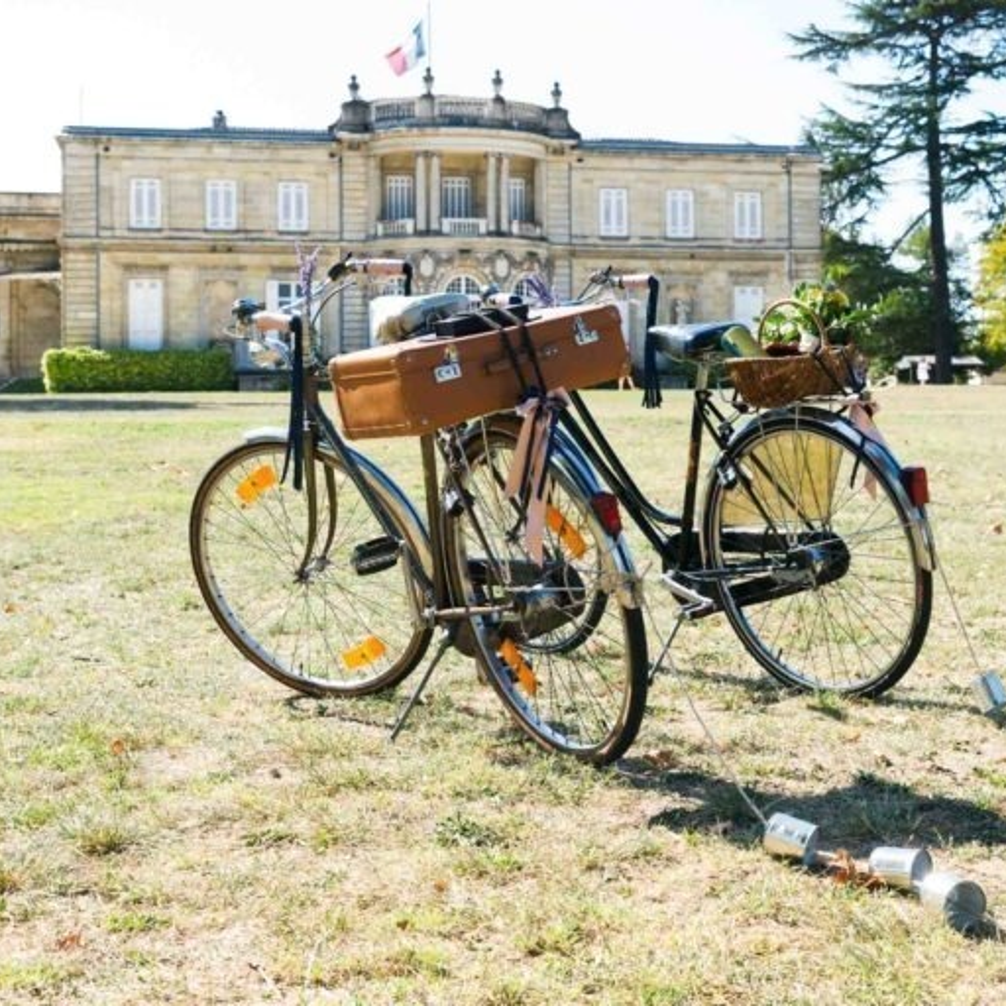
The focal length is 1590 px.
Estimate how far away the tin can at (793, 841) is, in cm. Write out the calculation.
Opposite edges: (763, 830), (816, 846)
Real size ≈ 11.5 cm
Size in the image = sqrt((816 - 763)^2 + (846 - 830)^2) = 55 px
Distance from the camera = focal length * real size / size in the image = 1590 * 11.5 / 55 = 332.5 cm
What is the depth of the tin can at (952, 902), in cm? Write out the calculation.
Opposite edges: (925, 875), (984, 923)
Real size ≈ 13.9 cm
Size in the image = sqrt((984 - 925)^2 + (923 - 875)^2) = 76 px
Distance from the camera = focal length * real size / size in the image = 1590 * 13.9 / 76 = 290.8 cm
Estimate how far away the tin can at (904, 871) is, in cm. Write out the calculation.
Opposite edges: (869, 867), (933, 867)
Real size ≈ 12.5 cm
Size in the image = 933 - 869 = 64 px
Distance from the camera = focal length * real size / size in the image = 1590 * 12.5 / 64 = 310.5 cm
